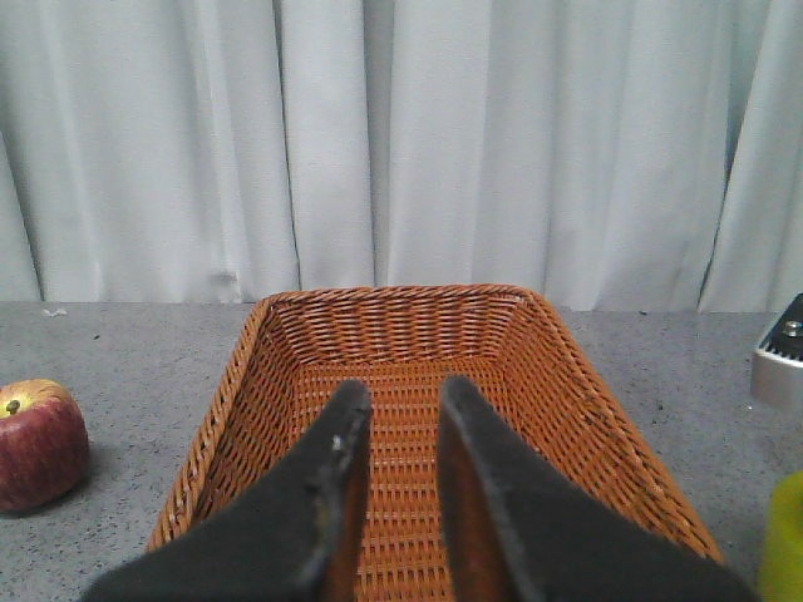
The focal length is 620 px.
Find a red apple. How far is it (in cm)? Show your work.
Pixel: (43, 432)
Edges: (44, 380), (44, 502)
Apparent size = 502 - 380 = 122 px
Real size ≈ 7.2 cm
Depth = focal length × real size / apparent size = 620 × 7.2 / 122 = 36.6 cm
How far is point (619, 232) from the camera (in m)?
0.622
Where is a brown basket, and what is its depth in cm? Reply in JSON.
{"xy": [397, 339], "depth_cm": 53.1}
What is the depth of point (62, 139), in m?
0.621
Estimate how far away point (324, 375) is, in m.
0.506
